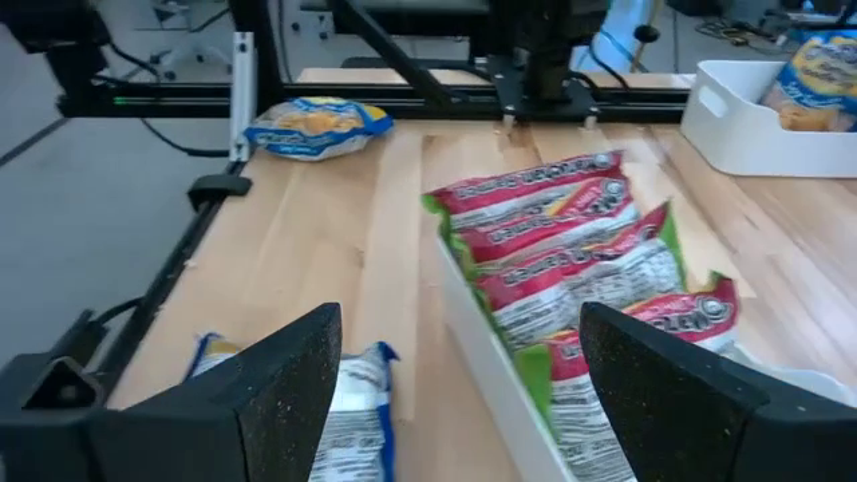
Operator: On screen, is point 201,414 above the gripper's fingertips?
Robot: No.
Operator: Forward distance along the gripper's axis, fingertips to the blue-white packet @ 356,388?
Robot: Roughly 0.096 meters.
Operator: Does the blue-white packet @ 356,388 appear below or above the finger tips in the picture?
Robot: Below.
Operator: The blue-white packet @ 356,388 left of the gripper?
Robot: yes
